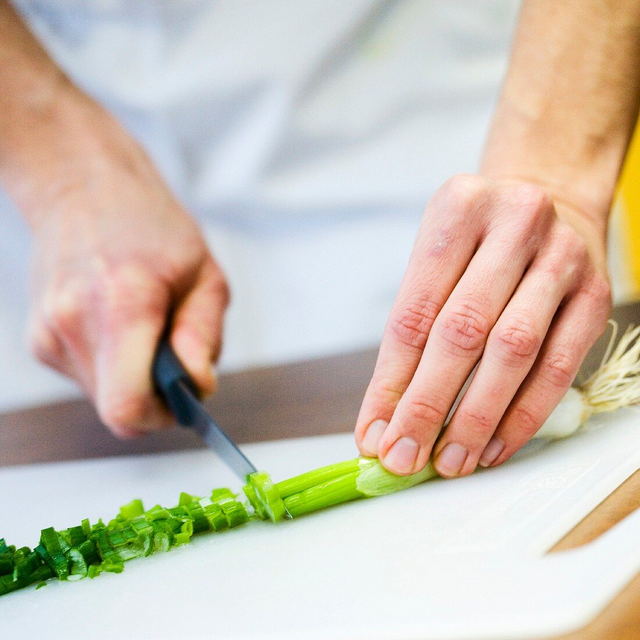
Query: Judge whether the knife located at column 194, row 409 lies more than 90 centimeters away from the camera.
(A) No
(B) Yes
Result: A
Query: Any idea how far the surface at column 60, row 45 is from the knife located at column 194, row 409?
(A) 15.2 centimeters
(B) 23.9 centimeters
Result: B
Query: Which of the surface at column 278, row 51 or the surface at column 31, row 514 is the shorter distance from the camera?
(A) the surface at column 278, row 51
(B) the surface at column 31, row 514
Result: B
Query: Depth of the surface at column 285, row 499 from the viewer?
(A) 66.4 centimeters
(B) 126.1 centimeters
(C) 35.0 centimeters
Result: C
